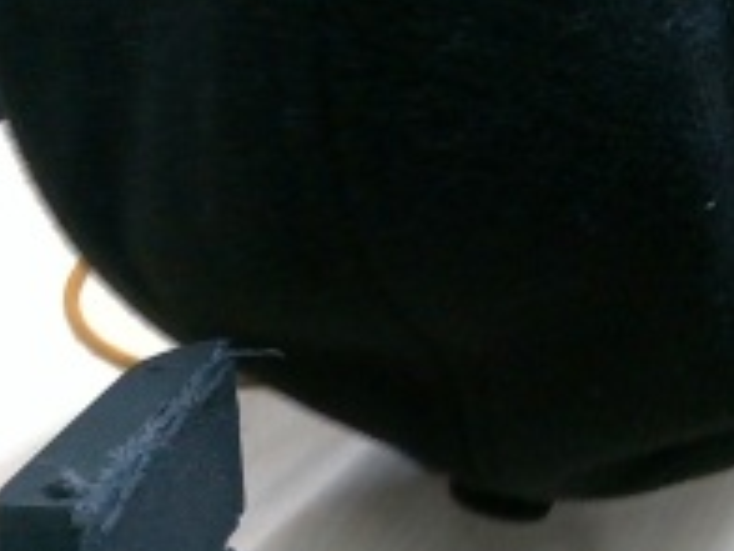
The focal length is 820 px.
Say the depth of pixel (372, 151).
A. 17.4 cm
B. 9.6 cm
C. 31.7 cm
B. 9.6 cm
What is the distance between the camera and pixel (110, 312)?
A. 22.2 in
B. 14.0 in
B. 14.0 in
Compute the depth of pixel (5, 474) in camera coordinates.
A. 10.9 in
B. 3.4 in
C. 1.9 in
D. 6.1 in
A. 10.9 in
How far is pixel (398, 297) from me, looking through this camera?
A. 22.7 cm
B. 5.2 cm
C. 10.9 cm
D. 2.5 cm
C. 10.9 cm
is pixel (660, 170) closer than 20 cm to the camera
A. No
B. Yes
B. Yes
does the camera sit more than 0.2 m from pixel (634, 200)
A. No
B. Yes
A. No
